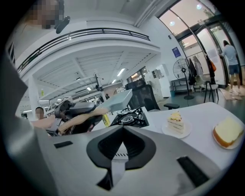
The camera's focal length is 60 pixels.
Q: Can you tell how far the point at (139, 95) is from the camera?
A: About 99.6 centimeters
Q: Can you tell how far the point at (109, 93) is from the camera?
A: About 485.5 centimeters
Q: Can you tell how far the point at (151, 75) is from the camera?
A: About 314.4 centimeters
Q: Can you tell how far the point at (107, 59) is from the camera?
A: About 245.5 centimeters
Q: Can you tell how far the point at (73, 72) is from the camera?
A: About 224.5 centimeters
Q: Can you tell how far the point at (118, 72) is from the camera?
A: About 382.3 centimeters
